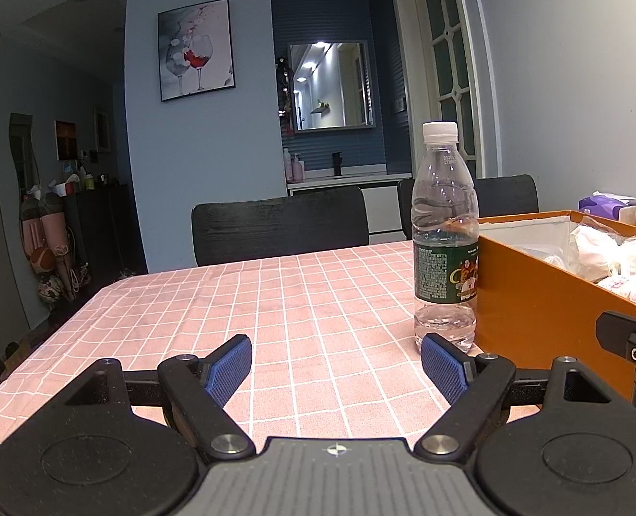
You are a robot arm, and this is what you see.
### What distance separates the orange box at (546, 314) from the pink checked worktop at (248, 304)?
~16.2 inches

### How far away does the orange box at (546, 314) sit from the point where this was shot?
~8.7 inches

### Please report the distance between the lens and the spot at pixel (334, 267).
~26.3 inches

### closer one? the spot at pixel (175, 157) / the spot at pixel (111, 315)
the spot at pixel (111, 315)

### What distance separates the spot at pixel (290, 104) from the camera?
~95.1 inches

